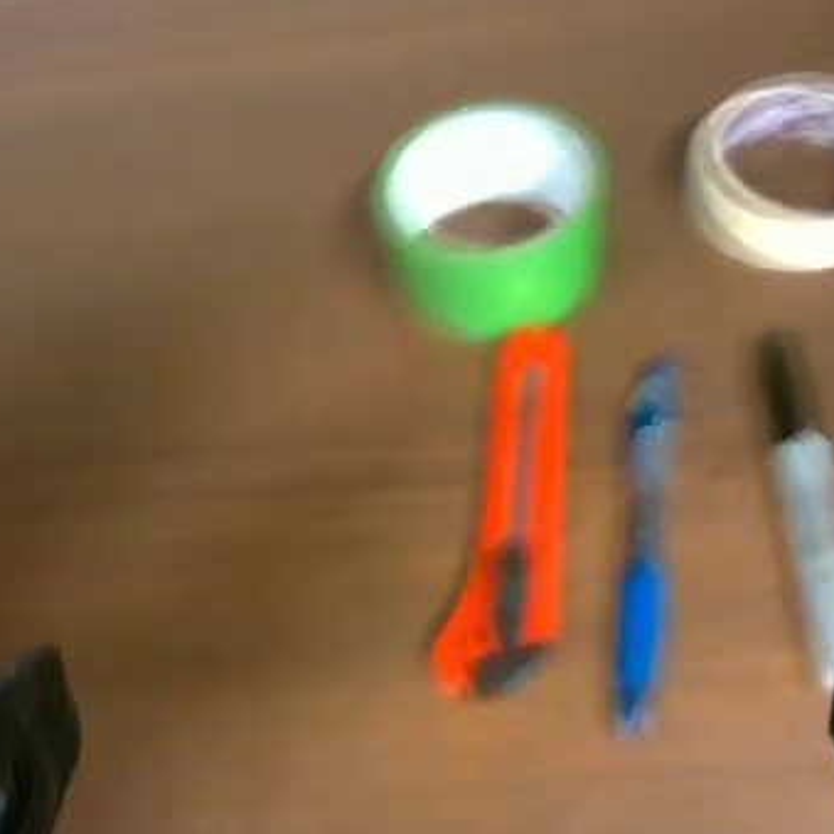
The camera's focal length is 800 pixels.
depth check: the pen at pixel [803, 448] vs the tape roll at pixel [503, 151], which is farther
tape roll
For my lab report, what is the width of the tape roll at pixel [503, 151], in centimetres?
8.9
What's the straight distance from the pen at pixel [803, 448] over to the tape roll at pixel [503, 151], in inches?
7.0
